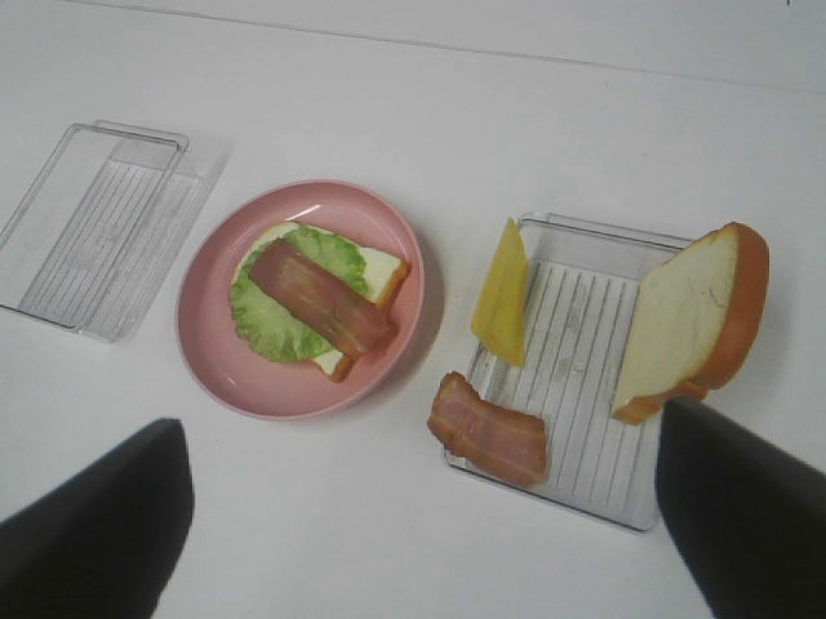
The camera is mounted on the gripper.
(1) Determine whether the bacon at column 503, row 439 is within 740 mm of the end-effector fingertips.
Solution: Yes.
